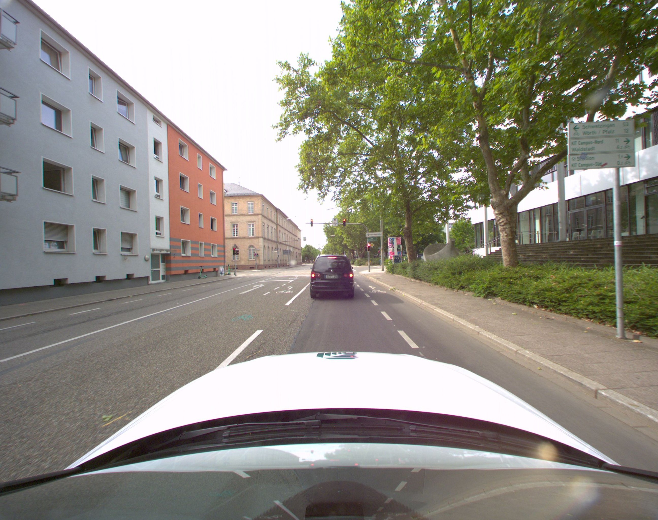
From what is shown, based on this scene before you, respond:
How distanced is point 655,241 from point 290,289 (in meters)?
15.7

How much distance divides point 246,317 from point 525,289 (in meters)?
7.26

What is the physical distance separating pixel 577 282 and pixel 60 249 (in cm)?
1920

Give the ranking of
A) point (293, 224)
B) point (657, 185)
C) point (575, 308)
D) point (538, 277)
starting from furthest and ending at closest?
point (293, 224)
point (657, 185)
point (538, 277)
point (575, 308)

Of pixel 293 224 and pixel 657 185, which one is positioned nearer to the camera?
pixel 657 185

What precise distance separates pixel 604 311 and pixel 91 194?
1988 centimetres

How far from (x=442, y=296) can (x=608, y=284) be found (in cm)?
433

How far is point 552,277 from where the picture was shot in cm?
607

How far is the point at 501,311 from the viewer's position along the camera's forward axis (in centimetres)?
611

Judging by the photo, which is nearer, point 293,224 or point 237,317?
point 237,317

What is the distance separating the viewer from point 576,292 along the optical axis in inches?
206

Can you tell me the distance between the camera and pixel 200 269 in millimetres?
22611

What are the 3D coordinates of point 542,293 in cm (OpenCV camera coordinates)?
(490, 81, 578)

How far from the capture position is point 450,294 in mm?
8909

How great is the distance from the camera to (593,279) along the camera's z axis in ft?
17.3

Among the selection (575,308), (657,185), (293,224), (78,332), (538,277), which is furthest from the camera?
(293,224)

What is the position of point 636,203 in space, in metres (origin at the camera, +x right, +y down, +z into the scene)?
(18.62, -3.32, 15.12)

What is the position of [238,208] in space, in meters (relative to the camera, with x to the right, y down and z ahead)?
(-17.39, -9.05, 45.17)

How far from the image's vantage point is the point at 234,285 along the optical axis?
1600 cm

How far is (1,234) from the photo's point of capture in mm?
9220

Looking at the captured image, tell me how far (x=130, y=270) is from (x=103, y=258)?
186 cm

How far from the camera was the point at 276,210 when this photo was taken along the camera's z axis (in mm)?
57009

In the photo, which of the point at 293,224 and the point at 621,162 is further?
the point at 293,224
